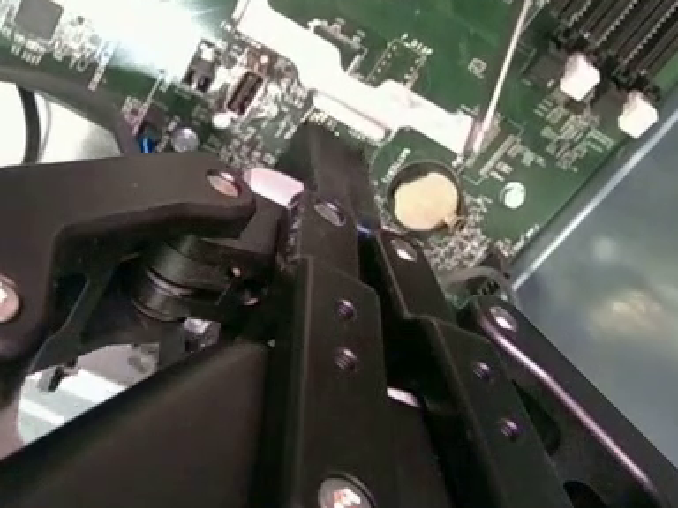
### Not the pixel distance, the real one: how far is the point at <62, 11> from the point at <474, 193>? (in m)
The vector from the point at <62, 11> to the point at <474, 193> has a length of 0.133 m.

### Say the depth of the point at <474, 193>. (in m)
The point at <474, 193> is at a depth of 0.223 m.

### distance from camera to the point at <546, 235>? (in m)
The point at <546, 235> appears at a camera distance of 0.230 m.

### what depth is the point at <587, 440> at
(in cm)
From where the picture was taken, the point at <587, 440> is about 10.9 cm away.

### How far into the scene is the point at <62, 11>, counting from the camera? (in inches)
The depth of the point at <62, 11> is 7.2 in.

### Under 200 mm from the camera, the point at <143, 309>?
Yes

